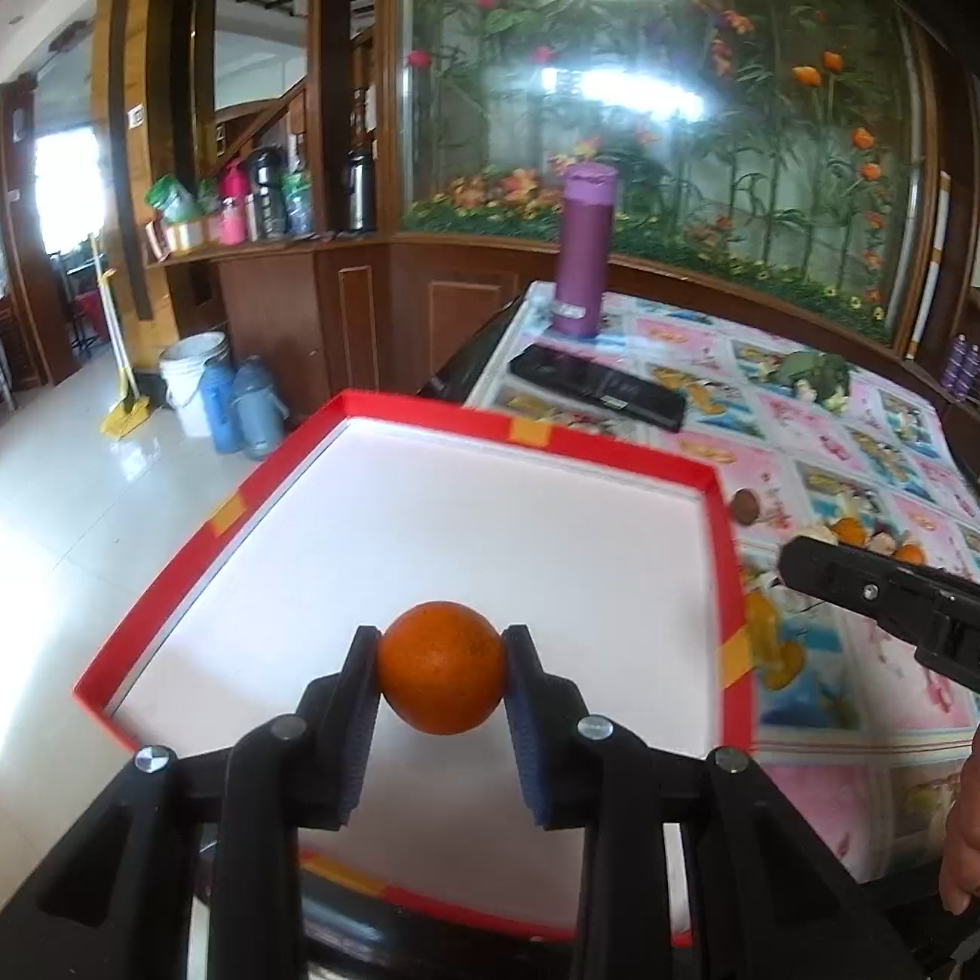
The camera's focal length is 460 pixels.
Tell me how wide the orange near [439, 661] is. 0.030m
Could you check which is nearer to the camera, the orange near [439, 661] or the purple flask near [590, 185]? the orange
